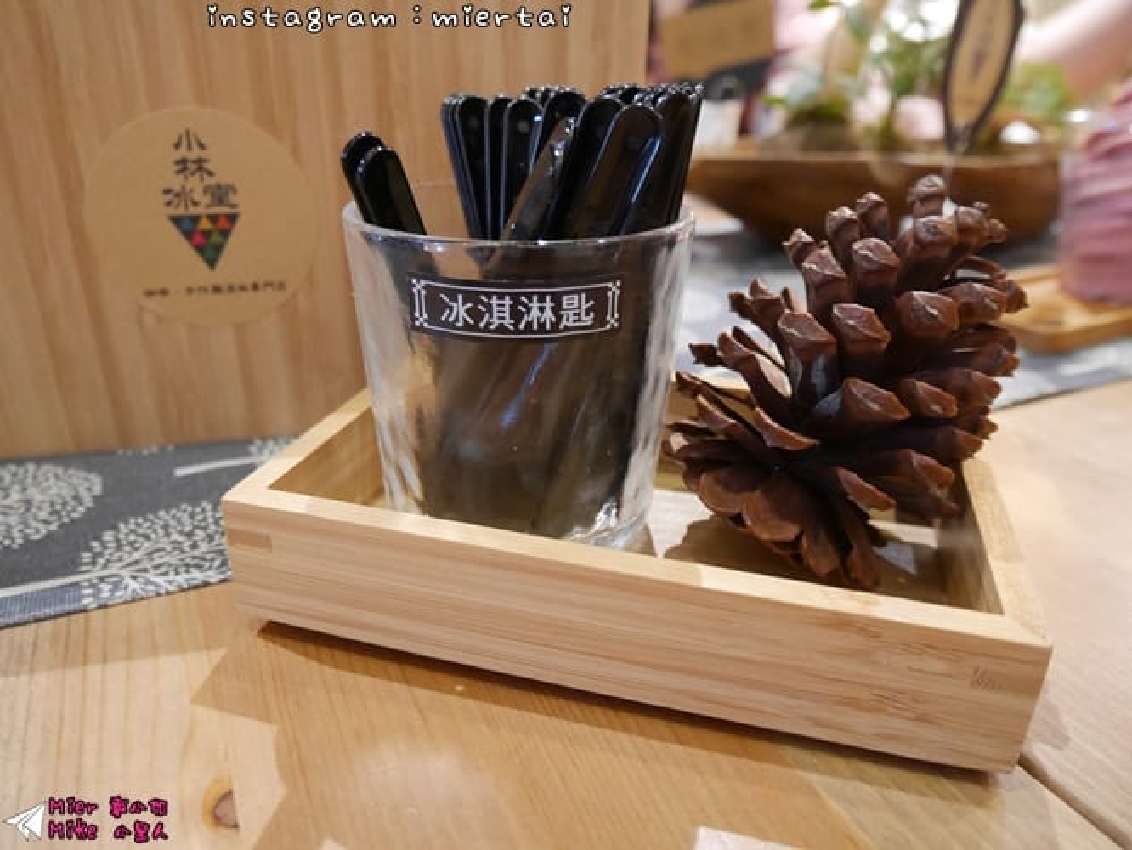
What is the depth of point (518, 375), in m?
0.201
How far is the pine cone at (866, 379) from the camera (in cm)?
21.1
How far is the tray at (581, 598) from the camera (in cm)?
24.0
